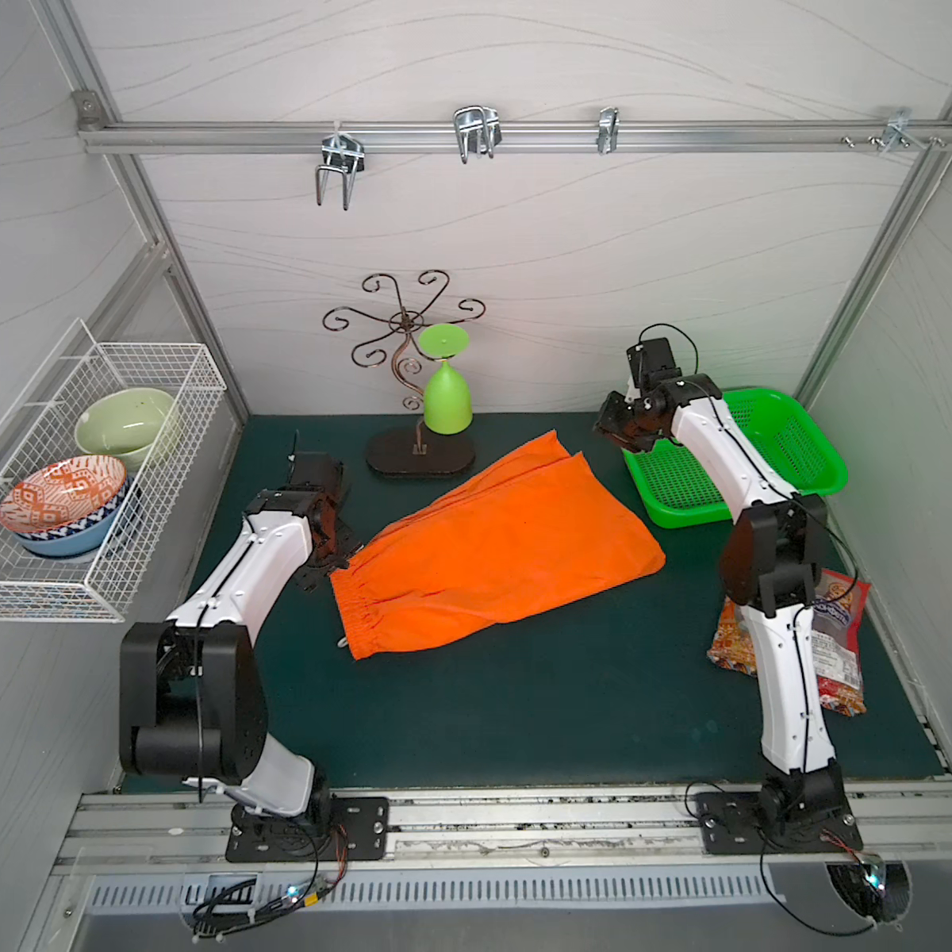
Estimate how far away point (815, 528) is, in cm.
62.3
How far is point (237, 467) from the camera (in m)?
1.162
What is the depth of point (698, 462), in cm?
73.0
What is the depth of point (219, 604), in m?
0.487
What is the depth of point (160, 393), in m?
0.727
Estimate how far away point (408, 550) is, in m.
0.966
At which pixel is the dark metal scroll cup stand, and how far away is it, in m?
(420, 451), 1.150 m
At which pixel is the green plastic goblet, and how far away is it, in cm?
(448, 408), 94.0 cm
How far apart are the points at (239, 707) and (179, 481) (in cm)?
36.6
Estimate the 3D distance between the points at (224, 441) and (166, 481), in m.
0.573
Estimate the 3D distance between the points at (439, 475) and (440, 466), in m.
0.019
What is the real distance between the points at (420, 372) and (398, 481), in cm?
23.2
